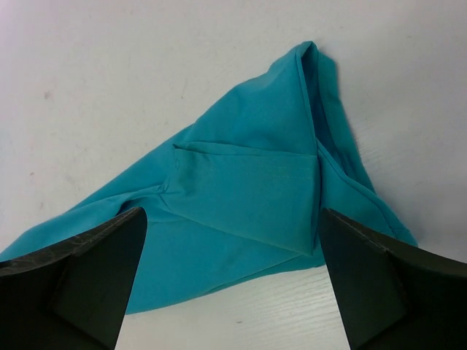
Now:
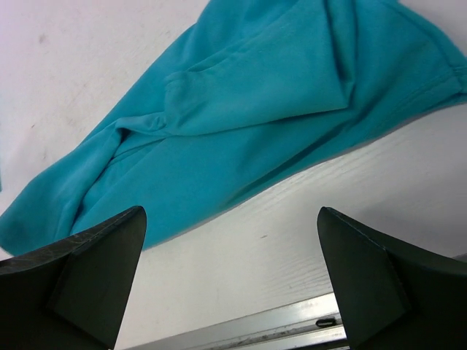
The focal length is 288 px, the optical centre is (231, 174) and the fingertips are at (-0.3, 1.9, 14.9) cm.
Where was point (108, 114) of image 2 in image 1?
[107, 183]
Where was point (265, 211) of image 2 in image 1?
[241, 301]
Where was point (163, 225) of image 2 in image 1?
[151, 297]
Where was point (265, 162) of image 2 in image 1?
[242, 268]
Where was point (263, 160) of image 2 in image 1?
[241, 265]
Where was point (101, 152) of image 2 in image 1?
[99, 218]
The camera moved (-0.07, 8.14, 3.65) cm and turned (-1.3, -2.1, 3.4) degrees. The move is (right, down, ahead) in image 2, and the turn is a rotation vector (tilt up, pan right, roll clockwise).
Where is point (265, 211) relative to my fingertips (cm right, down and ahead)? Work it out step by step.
In image 1: (241, 301)
Lens distortion: small
With the camera's turn undone = (241, 301) rotated by (1.3, 2.1, -3.4) degrees = (259, 292)
Shift in y = 292 − 211 = 81 px
Pixels from centre = 292 − 174 = 118 px
Depth = (focal length × move down − pixels from centre × move ahead) ÷ shift = (288 × 8.14 − 118 × 3.65) ÷ 81 = (2344.32 − 430.7) ÷ 81 = 1913.62 ÷ 81 = 23.6 cm
Right of the camera = (x − centre x) × depth ÷ focal length = (265 − 231) × 23.6 ÷ 288 = 2.8 cm
Down from the camera = (y − centre y) × depth ÷ focal length = (211 − 174) × 23.6 ÷ 288 = 3.0 cm
Offset = (right, down, depth) − fingertips = (2.8, 3.0, 23.6) − (-0.3, 1.9, 14.9) = (3.1, 1.1, 8.7) cm
Between the fingers? no
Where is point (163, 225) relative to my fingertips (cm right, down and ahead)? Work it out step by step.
In image 1: (151, 297)
Lens distortion: small
With the camera's turn undone = (151, 297) rotated by (1.3, 2.1, -3.4) degrees = (170, 292)
Shift in y = 292 − 225 = 67 px
Pixels from centre = 292 − 174 = 118 px
Depth = (focal length × move down − pixels from centre × move ahead) ÷ shift = (288 × 8.14 − 118 × 3.65) ÷ 67 = (2344.32 − 430.7) ÷ 67 = 1913.62 ÷ 67 = 28.6 cm
Right of the camera = (x − centre x) × depth ÷ focal length = (163 − 231) × 28.6 ÷ 288 = -6.8 cm
Down from the camera = (y − centre y) × depth ÷ focal length = (225 − 174) × 28.6 ÷ 288 = 5.1 cm
Offset = (right, down, depth) − fingertips = (-6.8, 5.1, 28.6) − (-0.3, 1.9, 14.9) = (-6.5, 3.2, 13.7) cm
Between the fingers? no
